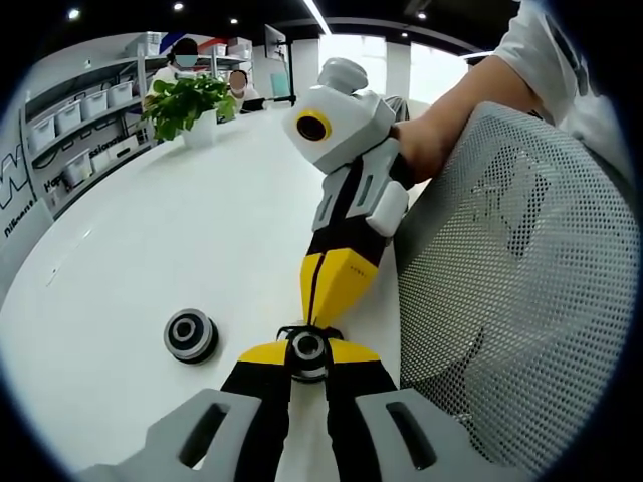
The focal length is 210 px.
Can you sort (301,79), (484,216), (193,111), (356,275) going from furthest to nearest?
(301,79), (193,111), (484,216), (356,275)

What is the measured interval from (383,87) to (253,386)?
5.602 meters

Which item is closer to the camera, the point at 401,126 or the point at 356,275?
the point at 356,275

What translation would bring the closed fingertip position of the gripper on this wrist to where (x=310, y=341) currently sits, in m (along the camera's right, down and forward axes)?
(-0.007, 0.002, 0.007)

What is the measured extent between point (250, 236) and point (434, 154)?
0.213 m

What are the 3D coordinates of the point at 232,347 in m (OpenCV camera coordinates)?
(-0.062, 0.076, 0.135)

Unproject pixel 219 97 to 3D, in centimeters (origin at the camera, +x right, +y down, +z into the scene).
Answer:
(-32.9, -49.6, 54.0)

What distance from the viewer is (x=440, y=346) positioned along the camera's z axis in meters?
0.142

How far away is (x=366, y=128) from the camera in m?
0.126

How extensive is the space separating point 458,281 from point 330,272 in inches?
4.87

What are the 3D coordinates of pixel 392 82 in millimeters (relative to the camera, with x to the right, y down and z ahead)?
(1794, -3835, 3744)

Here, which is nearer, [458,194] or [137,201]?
[458,194]

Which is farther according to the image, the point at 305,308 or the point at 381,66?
the point at 381,66

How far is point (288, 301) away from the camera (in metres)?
0.168

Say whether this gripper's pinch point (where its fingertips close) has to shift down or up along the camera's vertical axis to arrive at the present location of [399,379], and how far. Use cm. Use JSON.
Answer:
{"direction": "down", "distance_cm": 3.4}

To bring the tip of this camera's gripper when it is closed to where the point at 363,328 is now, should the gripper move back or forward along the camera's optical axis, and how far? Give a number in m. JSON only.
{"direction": "forward", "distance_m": 0.034}

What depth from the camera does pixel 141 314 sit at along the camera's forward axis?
145mm

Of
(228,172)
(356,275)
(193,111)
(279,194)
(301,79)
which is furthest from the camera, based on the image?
(301,79)

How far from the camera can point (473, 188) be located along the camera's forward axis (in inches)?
6.02

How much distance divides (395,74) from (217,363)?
5.709m

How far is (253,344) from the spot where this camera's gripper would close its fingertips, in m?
0.056

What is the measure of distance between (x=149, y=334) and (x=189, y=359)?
0.064m

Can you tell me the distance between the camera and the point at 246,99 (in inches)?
56.64

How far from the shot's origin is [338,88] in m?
0.122

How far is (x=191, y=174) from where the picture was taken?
409 millimetres

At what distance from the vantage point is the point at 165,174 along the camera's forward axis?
1.443 feet

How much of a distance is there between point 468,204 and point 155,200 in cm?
49.0
